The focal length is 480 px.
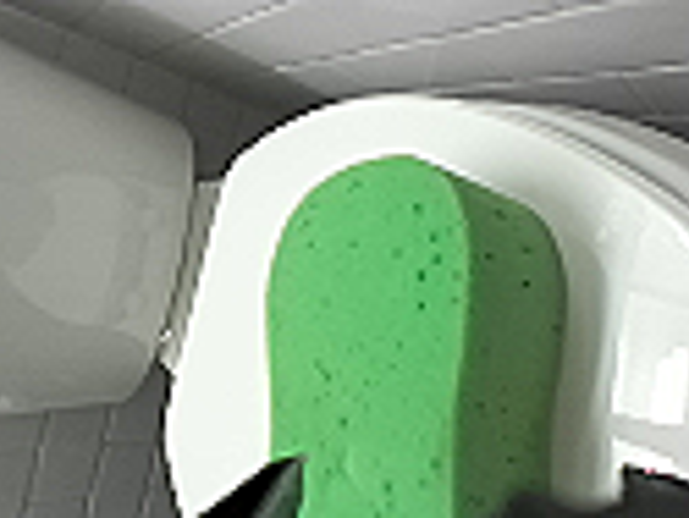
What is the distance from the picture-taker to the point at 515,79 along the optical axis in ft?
1.186

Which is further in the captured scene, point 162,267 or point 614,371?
point 162,267

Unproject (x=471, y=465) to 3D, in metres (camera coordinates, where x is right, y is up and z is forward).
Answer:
(0.039, -0.063, 0.144)

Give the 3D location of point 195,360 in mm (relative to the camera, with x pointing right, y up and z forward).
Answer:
(-124, -86, 411)

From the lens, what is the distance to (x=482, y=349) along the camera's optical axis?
0.485 ft

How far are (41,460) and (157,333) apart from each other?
0.292 m

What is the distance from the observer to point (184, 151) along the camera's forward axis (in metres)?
0.552

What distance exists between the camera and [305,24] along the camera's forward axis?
1.241ft

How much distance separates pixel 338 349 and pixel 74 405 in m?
0.505

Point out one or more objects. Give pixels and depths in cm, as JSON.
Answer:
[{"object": "closed lid", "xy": [642, 305], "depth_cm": 16.1}]

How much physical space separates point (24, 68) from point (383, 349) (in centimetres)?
47.1

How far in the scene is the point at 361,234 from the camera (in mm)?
181

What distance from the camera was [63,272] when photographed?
47.3 cm

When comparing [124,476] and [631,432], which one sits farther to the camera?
[124,476]

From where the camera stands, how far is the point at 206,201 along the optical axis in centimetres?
54.6

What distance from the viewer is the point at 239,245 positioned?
388 millimetres

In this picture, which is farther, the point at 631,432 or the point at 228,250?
the point at 228,250

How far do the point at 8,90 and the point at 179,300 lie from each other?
249 millimetres
